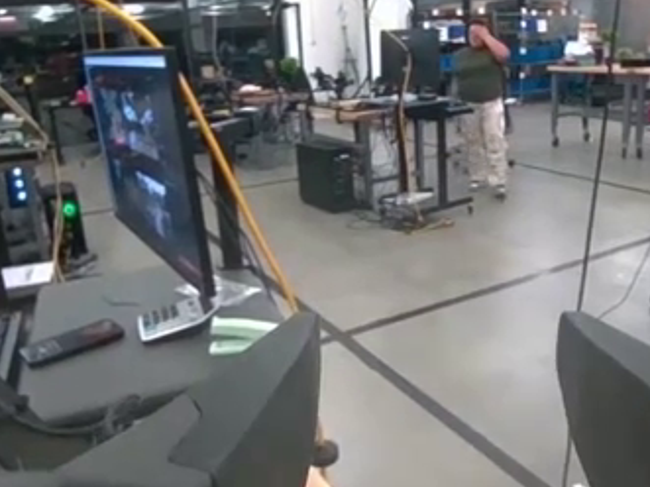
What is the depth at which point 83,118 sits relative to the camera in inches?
233.20

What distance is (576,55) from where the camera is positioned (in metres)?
5.99

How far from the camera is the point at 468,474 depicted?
231.6 cm

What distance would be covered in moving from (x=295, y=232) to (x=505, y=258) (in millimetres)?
1734

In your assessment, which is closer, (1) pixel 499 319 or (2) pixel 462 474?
(2) pixel 462 474

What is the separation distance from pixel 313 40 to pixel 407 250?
101.11 inches

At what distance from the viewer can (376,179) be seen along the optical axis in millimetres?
5614

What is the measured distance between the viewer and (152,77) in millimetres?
979

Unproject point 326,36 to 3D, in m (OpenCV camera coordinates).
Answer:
(0.030, -1.981, 6.051)

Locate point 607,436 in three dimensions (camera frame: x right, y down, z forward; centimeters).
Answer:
(4.0, 2.7, 8.6)

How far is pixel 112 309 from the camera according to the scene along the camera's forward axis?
4.410 ft

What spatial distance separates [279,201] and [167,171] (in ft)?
16.55

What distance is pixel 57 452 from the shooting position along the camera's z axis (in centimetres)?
60.7

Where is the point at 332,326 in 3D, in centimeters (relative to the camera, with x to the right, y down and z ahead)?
(5.3, 45.9, 354.8)

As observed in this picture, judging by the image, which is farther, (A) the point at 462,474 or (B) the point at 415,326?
(B) the point at 415,326

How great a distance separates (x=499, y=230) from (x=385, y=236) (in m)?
0.88

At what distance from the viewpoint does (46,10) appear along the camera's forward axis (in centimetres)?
571.0

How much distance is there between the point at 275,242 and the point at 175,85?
408.0 centimetres

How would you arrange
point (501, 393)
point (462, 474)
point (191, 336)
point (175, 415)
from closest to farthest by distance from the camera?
point (175, 415)
point (191, 336)
point (462, 474)
point (501, 393)

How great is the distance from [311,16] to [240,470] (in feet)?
20.72

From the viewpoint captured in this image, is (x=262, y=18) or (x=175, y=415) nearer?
(x=175, y=415)

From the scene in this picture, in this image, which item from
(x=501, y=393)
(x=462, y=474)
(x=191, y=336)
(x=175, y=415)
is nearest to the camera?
(x=175, y=415)

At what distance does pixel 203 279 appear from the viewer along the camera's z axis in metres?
1.00
